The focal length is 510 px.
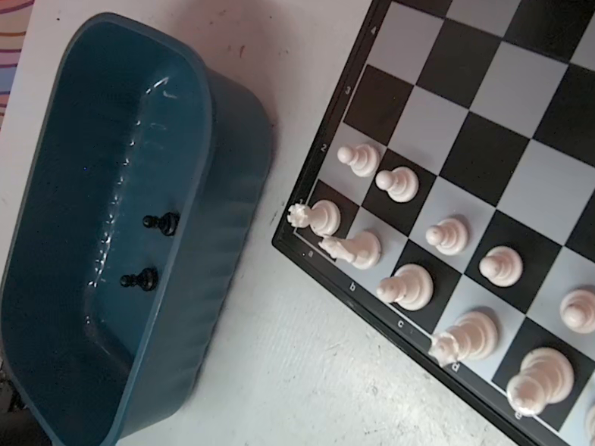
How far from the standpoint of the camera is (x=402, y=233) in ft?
0.810

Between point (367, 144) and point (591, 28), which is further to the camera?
point (367, 144)

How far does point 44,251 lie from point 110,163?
3.06 inches

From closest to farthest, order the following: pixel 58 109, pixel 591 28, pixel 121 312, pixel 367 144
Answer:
pixel 591 28
pixel 367 144
pixel 58 109
pixel 121 312

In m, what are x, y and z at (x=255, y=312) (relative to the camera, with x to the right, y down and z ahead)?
(-0.025, 0.053, 0.330)

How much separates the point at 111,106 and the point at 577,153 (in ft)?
1.052

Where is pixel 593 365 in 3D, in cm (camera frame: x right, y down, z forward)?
(11.8, 5.3, 19.2)

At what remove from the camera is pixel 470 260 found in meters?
0.225

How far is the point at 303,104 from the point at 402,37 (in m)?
0.080

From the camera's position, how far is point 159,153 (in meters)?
0.392

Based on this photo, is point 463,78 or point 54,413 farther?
point 54,413

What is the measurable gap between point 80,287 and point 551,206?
14.31 inches

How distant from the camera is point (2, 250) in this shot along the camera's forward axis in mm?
545

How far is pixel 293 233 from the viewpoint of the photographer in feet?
0.955

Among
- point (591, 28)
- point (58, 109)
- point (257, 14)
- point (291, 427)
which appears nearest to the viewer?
point (591, 28)

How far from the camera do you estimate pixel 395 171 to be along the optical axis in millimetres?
245

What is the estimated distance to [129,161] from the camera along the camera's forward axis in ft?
1.351

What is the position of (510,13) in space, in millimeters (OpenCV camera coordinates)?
(96, -89, 218)

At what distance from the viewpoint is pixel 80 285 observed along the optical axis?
0.431m

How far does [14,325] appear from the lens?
15.61 inches

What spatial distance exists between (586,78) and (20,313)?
398 mm

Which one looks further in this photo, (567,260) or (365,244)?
(365,244)

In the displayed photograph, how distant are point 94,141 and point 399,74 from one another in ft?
0.806
